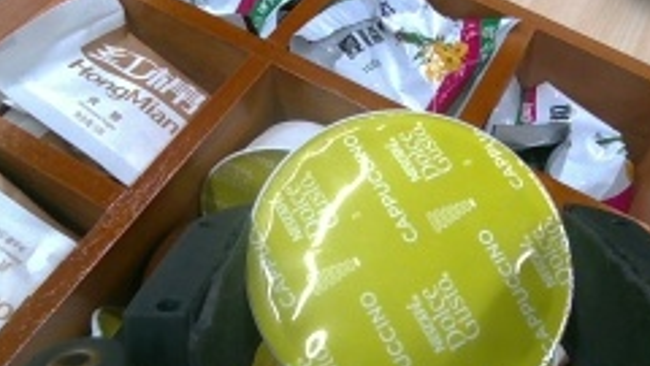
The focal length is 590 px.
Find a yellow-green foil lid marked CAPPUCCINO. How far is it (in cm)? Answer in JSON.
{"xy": [410, 258], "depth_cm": 8.6}
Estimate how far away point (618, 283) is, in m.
0.080
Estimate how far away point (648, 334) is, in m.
0.073
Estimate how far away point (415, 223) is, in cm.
8.7
